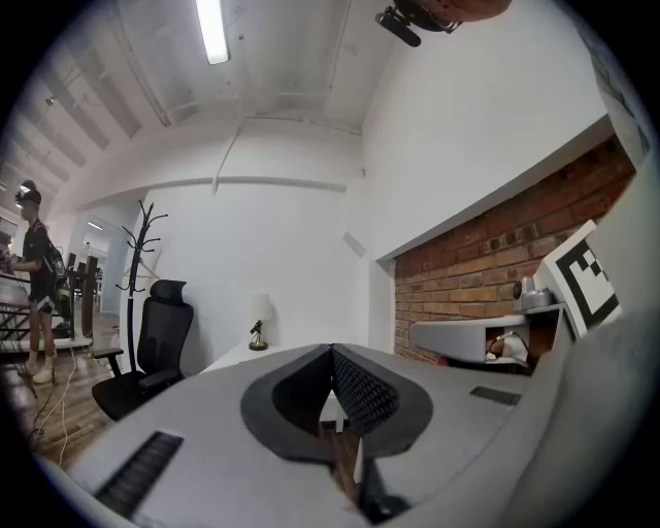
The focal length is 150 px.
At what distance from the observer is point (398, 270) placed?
1.143 meters

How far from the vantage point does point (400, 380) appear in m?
0.053

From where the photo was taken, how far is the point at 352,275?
4.310ft

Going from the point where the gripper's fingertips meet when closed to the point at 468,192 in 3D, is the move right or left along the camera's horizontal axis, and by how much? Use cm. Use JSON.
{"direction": "right", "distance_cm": 49.7}

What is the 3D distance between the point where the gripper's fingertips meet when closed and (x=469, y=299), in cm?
73.9

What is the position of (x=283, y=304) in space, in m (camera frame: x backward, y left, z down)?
(-1.160, 0.374, 0.323)

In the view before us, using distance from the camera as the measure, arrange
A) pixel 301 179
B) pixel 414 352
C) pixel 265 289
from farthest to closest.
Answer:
pixel 301 179, pixel 265 289, pixel 414 352

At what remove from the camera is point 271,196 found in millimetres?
1372

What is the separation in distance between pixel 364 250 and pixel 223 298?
1207mm

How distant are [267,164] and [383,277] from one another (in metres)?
1.569

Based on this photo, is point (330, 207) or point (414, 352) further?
point (330, 207)

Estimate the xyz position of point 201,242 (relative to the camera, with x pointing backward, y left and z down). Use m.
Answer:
(-1.151, 1.159, -0.184)

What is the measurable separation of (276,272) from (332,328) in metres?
0.630

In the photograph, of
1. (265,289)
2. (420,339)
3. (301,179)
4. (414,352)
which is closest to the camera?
(420,339)

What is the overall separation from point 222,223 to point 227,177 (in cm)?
50.6

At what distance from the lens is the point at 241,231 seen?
124.1cm

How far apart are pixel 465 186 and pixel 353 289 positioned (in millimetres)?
1038

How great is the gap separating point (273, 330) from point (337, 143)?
2101 millimetres

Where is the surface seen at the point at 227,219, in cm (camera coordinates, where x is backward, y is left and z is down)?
(-124.4, 95.0, -40.6)

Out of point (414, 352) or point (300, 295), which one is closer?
point (414, 352)

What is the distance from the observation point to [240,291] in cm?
112.6

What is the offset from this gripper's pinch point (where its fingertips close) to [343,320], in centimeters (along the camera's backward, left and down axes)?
(-109.9, -9.5, 40.6)

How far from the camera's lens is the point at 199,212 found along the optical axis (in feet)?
3.963

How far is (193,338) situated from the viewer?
37.49 inches

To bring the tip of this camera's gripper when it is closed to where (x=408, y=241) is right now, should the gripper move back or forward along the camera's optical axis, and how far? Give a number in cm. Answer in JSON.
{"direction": "forward", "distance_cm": 69.4}

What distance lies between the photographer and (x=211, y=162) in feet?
4.215

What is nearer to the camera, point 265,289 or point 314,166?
point 265,289
